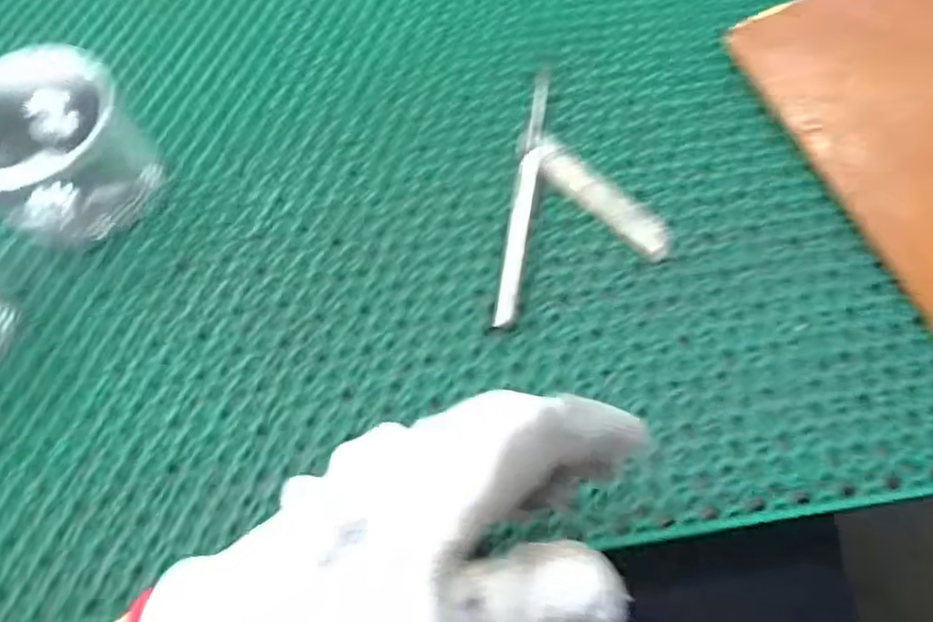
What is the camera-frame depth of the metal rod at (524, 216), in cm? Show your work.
Edges: (546, 70), (503, 330)
True size parallel to the image plane ≈ 14.2 cm
Size in pixels = √((546 - 503)² + (330 - 70)²) = 264 px
Focal length ≈ 670 px
Depth = focal length · true size / size in pixels = 670 · 14.2 / 264 = 36.0 cm
